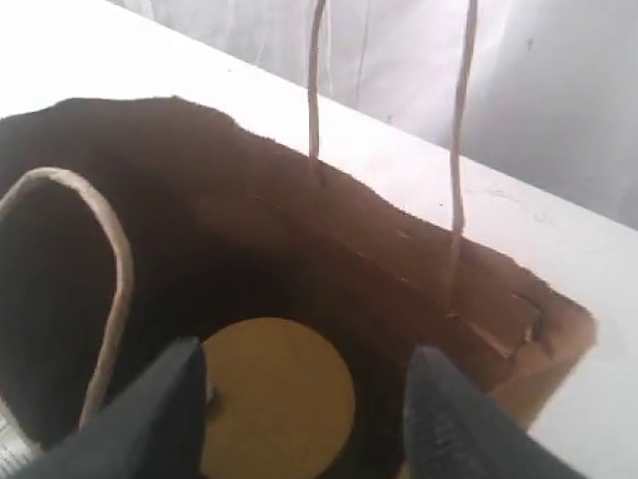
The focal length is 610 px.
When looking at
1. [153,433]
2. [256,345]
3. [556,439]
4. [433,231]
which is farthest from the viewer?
[556,439]

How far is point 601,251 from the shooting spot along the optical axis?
0.55m

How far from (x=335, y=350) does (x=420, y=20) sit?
0.44 metres

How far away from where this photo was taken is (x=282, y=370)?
1.038 feet

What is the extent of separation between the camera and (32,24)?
76.3cm

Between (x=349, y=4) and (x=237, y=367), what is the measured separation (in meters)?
0.48

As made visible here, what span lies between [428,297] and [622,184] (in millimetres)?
474

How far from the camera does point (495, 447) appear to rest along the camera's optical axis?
0.08 meters

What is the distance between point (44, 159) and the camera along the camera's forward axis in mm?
267

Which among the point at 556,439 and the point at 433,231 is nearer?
the point at 433,231

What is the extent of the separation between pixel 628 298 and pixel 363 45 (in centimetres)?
38.5

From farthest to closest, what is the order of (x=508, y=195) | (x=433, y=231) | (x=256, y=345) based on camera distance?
(x=508, y=195) → (x=256, y=345) → (x=433, y=231)

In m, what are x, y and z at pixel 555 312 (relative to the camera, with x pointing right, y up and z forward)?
(0.085, -0.026, 0.223)

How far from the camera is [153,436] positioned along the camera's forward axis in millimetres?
83

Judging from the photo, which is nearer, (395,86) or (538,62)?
(538,62)

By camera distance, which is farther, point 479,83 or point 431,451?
point 479,83

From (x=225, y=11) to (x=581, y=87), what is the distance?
43.8 cm

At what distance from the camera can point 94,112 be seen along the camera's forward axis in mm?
268

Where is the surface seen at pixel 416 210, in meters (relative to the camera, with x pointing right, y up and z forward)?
(0.092, 0.028, 0.580)

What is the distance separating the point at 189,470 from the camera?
10.8 centimetres

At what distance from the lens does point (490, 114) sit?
0.68 meters

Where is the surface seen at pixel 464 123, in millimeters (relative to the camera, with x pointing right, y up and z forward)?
(167, 133, 704)

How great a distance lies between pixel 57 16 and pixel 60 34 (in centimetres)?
3.7
